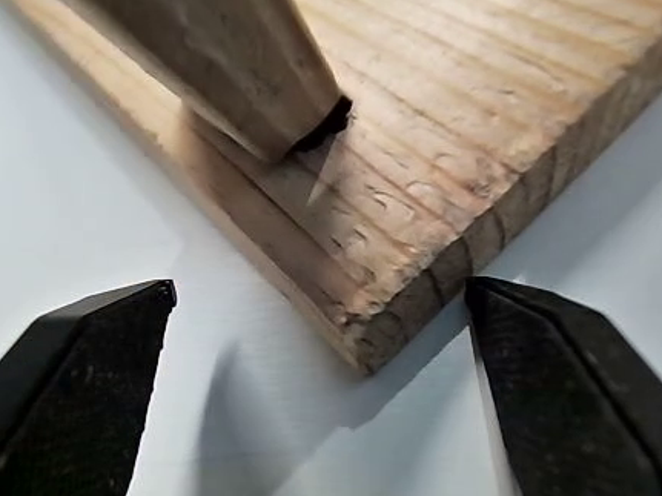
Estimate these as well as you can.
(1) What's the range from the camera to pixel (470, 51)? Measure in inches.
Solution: ~3.9 in
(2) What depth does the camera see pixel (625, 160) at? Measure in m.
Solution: ~0.111 m
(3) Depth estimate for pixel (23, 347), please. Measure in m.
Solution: ~0.062 m
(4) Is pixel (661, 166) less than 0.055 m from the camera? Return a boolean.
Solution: false
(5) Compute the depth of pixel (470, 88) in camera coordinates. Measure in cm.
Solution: ~9.5 cm
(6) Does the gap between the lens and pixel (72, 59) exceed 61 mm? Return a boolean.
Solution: true
